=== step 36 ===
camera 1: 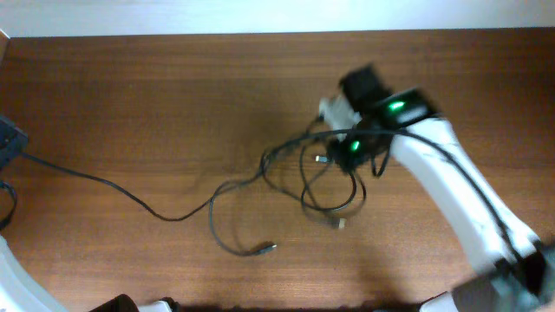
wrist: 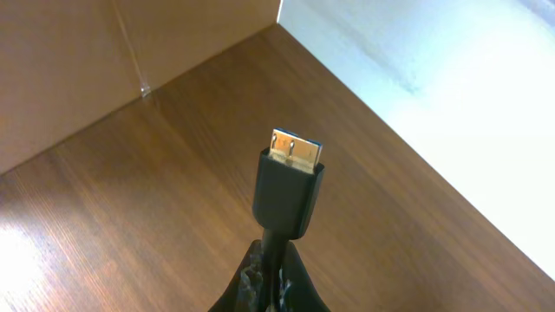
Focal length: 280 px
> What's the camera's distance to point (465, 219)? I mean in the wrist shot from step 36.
66.8 cm
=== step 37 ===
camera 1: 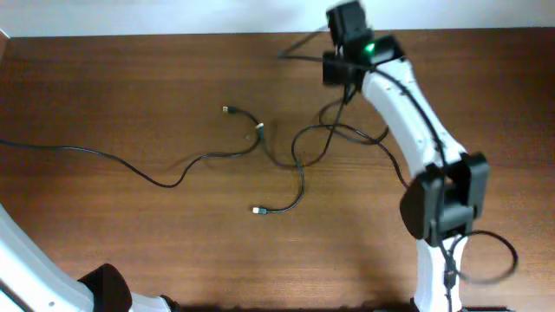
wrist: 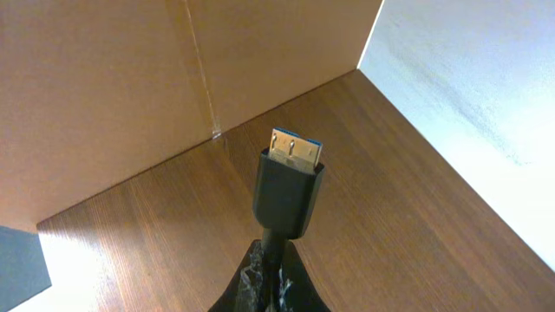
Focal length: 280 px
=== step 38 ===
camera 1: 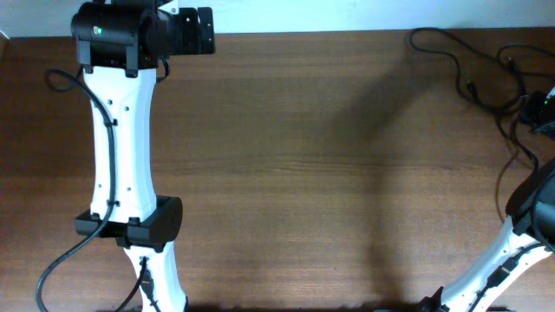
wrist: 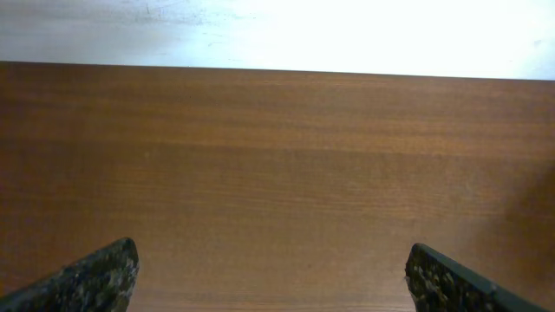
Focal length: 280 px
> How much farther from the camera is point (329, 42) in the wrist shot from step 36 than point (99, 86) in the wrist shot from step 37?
33.3 cm
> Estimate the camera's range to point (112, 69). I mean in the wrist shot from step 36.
51.3 cm
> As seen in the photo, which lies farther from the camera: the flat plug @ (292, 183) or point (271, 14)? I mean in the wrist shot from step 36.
point (271, 14)
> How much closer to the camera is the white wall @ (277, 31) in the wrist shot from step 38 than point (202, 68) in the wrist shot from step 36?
26.9 cm
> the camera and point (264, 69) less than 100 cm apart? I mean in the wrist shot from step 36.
yes
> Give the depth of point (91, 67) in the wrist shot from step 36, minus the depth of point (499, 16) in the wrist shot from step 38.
10.9 cm
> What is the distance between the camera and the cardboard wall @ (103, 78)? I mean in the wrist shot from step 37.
37.5 cm
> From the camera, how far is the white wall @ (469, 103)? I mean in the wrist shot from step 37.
53.5 cm
